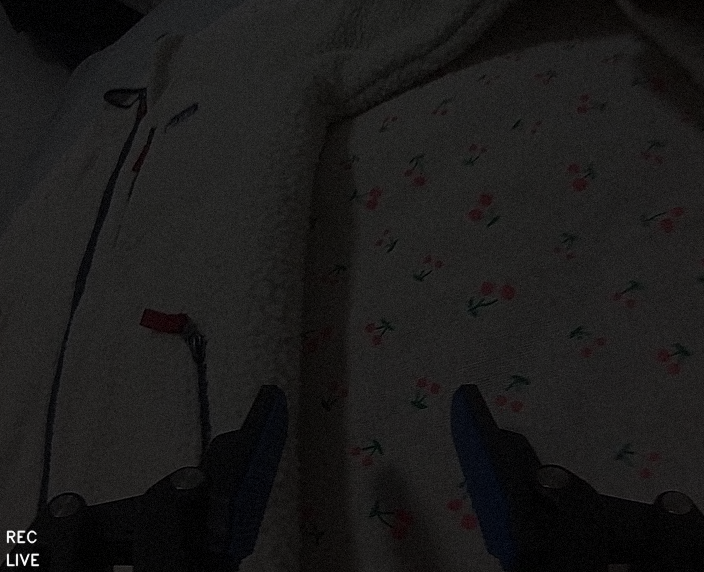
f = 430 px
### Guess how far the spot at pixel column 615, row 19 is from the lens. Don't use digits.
Seventeen centimetres.

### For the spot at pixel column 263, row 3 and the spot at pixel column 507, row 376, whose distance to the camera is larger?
The spot at pixel column 263, row 3.

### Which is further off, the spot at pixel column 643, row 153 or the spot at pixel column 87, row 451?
The spot at pixel column 87, row 451.

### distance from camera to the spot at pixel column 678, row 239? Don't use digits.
Twelve centimetres.

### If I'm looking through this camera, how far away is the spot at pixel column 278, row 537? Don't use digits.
Twelve centimetres.

